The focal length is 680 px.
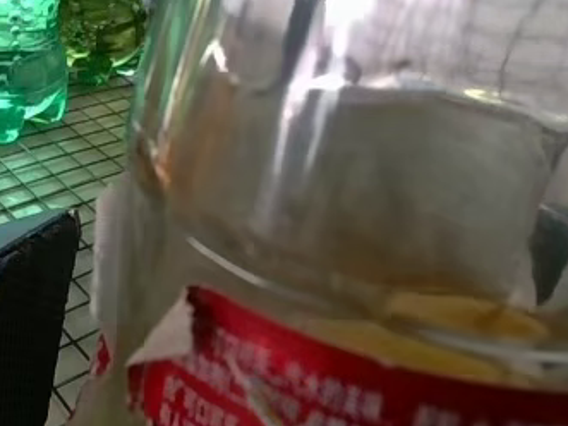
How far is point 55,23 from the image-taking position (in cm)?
28.1

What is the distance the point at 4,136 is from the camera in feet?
0.928

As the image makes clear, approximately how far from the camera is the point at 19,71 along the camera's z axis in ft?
0.895

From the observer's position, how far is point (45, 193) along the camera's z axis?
25.6 cm

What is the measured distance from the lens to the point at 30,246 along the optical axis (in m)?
0.076

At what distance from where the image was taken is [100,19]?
334 millimetres

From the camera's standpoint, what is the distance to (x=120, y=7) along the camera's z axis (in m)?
0.339
